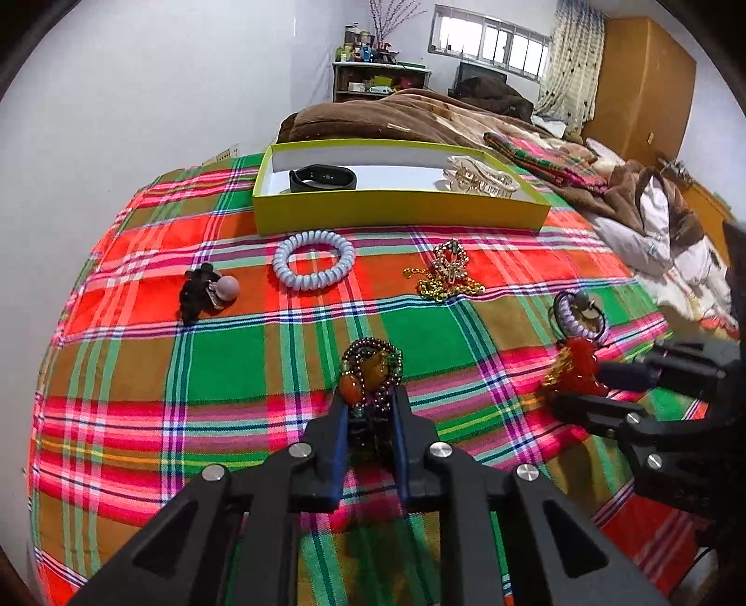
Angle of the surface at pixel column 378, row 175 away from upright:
90 degrees
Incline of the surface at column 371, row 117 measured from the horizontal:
11 degrees
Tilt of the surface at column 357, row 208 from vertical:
0 degrees
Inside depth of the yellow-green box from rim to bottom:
31mm
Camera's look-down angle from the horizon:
47 degrees
